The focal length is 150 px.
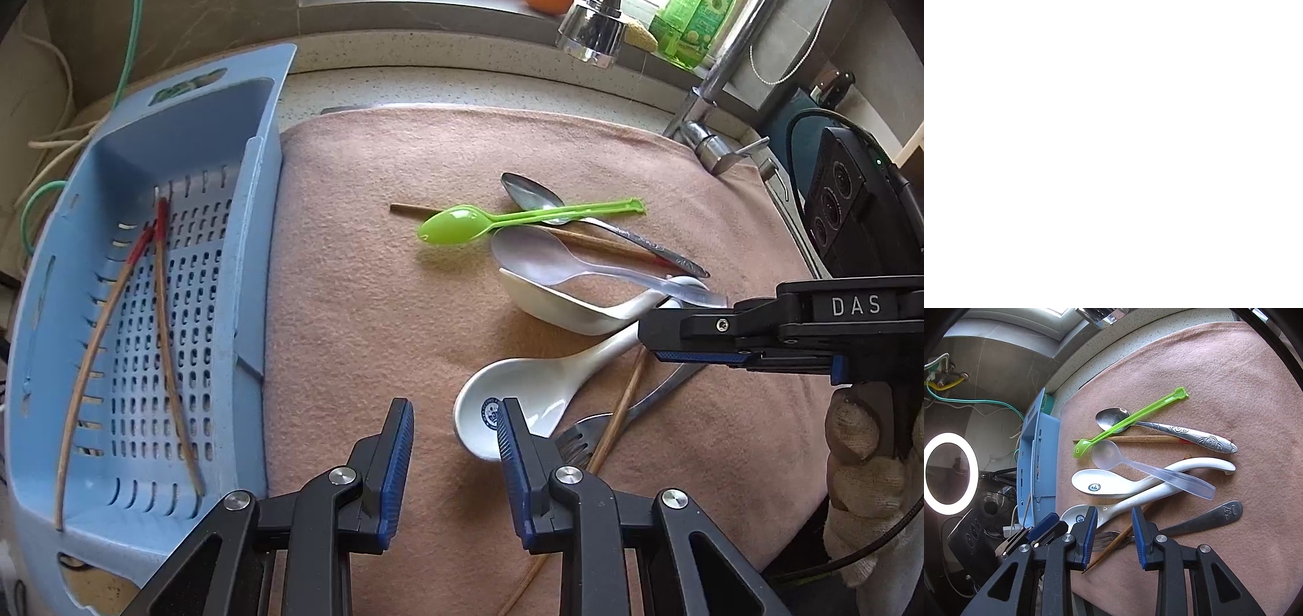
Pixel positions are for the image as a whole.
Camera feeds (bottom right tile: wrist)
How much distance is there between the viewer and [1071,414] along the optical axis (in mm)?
252

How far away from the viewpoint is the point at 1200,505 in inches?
4.12

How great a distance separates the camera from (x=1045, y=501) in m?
0.254

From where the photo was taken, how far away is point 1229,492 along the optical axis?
88 mm

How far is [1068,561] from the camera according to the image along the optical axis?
0.065m

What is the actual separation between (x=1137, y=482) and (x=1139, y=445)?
1.58 inches

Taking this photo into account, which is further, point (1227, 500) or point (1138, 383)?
point (1138, 383)

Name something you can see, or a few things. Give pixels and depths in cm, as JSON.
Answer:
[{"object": "loose chopstick", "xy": [1113, 545], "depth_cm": 15.3}]

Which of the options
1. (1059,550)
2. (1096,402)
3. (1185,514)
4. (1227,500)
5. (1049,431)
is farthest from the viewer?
(1049,431)

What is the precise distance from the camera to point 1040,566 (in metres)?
0.063

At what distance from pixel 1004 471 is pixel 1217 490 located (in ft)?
1.998

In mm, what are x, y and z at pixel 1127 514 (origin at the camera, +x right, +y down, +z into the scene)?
(14, 45, 154)

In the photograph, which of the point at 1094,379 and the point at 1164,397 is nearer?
the point at 1164,397

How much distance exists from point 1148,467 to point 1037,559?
109mm

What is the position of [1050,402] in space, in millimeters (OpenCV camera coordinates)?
(-218, -239, 422)

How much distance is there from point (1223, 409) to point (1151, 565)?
0.130m

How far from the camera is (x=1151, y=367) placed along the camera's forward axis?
14.4 centimetres

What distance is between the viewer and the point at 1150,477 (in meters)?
0.125
